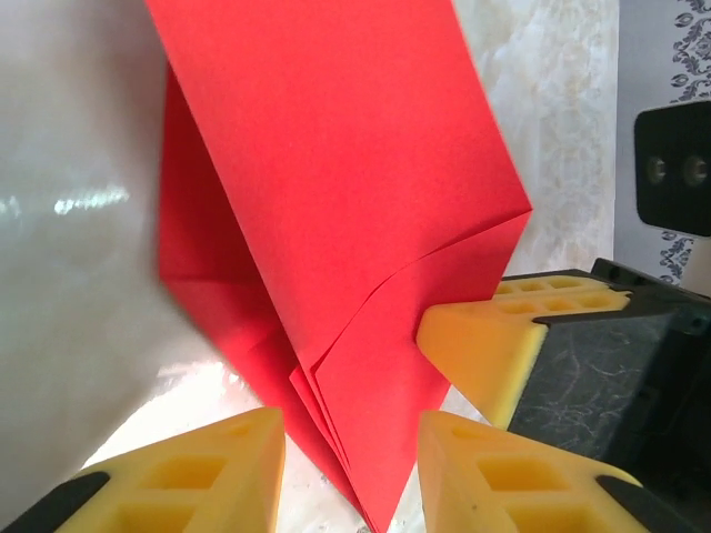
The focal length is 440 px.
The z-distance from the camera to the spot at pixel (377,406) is 141 mm.
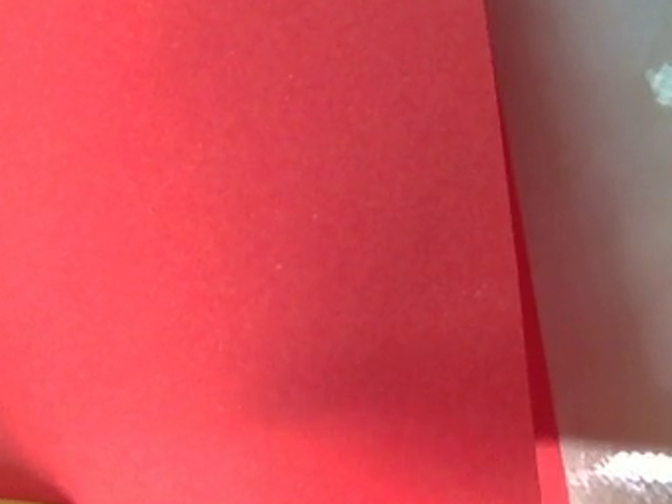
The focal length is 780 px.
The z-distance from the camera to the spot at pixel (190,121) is 99 mm.
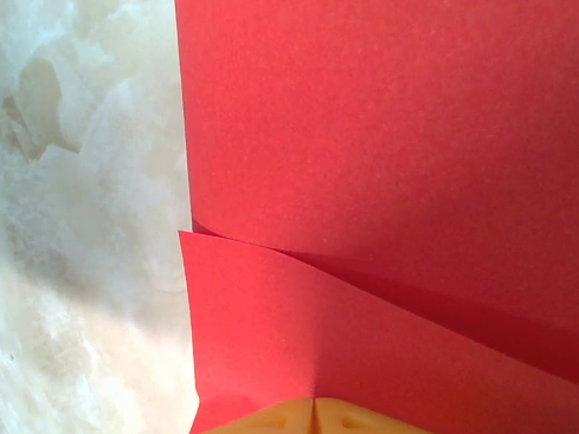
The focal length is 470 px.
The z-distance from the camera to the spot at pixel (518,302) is 60 mm.
